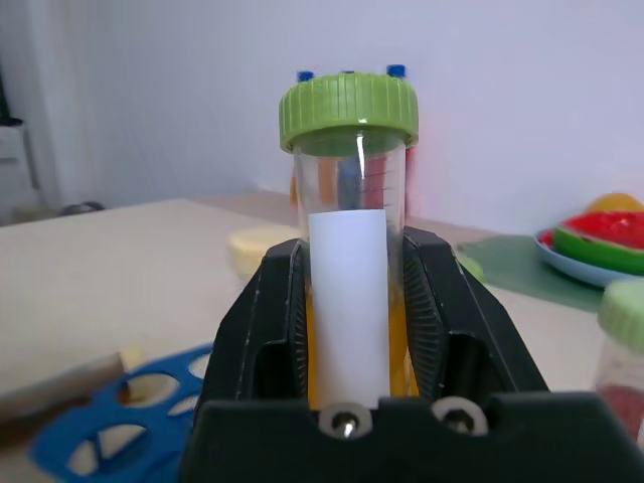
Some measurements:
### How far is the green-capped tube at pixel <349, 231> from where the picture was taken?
8.2cm

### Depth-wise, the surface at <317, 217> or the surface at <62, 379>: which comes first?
the surface at <317, 217>

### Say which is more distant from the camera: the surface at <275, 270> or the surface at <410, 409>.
the surface at <275, 270>

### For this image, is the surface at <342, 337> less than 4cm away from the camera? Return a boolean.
false

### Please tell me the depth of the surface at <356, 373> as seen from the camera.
8.3cm

